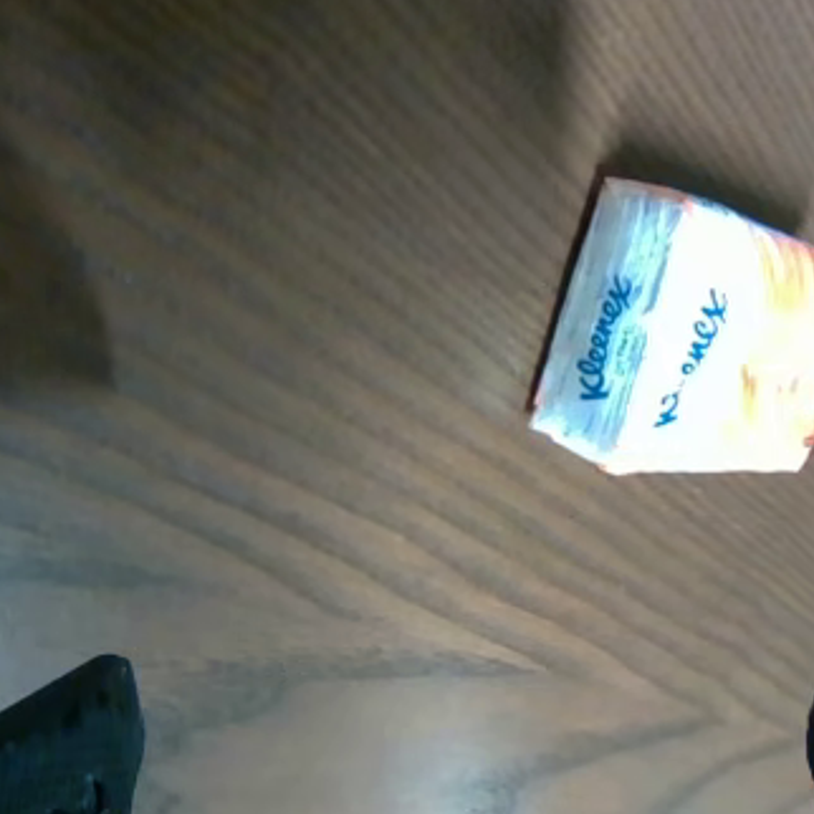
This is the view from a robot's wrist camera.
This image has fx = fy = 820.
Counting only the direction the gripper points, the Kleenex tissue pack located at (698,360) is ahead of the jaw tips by 7.5 cm.
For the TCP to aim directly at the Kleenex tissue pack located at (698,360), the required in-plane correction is 4.4 cm right and 1.3 cm up.
